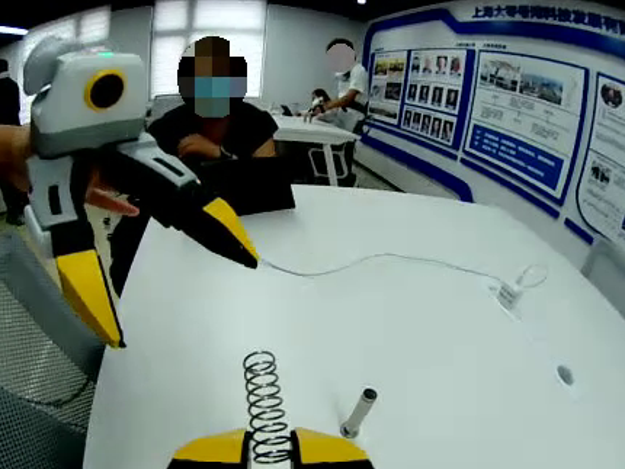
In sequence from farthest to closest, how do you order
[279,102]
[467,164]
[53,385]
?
[279,102] → [467,164] → [53,385]

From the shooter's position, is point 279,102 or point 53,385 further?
point 279,102

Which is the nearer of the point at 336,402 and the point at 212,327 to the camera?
the point at 336,402

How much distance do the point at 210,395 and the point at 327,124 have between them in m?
2.888

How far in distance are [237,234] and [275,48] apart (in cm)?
467.8

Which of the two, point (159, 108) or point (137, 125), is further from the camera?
point (159, 108)

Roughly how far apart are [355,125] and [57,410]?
266.1 cm

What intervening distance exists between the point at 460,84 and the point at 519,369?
119.17 inches

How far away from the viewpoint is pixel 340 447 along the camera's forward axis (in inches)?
3.15

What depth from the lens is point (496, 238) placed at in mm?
733

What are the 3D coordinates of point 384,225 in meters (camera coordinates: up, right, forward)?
(0.021, 0.154, 0.644)

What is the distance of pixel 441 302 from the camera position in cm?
42.2

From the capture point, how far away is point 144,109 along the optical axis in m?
0.172

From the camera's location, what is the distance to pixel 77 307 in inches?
4.07

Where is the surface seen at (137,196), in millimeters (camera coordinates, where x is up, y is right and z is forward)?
(30, -119, 186)

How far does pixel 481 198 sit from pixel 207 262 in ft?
8.820

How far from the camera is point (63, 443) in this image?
16.2cm

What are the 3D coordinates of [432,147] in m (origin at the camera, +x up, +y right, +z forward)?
(0.987, 1.319, 3.097)

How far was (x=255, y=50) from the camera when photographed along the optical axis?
3.863 meters

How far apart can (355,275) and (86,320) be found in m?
0.382

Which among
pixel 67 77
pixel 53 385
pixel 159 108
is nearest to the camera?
pixel 67 77

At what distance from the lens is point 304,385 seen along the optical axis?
260 millimetres

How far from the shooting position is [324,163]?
2.375 m
